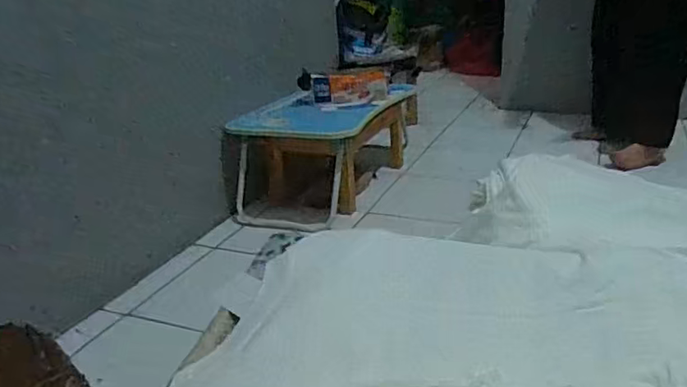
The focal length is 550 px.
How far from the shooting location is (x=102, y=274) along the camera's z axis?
1.269 metres

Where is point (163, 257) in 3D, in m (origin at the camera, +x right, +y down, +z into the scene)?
(-0.461, 0.166, 1.449)

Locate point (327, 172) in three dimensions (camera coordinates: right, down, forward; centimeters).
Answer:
(-4.3, -5.8, 157.5)

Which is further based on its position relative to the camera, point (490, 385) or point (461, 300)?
point (461, 300)

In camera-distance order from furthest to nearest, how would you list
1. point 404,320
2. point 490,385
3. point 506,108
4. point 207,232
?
point 506,108
point 207,232
point 404,320
point 490,385

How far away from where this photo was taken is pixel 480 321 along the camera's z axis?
49.4 cm

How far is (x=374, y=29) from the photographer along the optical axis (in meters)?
2.298

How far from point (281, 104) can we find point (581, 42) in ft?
3.908

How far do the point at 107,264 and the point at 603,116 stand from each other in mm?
1757

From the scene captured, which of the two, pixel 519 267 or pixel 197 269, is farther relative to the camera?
pixel 197 269

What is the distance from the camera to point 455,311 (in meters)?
0.510

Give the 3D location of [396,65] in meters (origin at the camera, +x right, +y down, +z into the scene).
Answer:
(0.240, -0.571, 2.440)

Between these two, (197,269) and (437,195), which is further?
(437,195)

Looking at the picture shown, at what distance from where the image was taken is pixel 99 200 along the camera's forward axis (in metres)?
1.273

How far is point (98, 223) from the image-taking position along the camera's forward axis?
50.01 inches

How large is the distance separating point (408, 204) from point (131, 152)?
787 millimetres

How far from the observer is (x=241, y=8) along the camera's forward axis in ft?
5.197

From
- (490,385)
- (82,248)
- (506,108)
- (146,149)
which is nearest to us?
(490,385)

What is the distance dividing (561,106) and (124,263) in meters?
1.810

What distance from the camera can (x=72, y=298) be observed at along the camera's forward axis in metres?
1.197

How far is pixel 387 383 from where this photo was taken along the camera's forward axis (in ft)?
1.426

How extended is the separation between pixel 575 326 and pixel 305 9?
5.180 ft

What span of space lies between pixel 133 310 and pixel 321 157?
24.81 inches
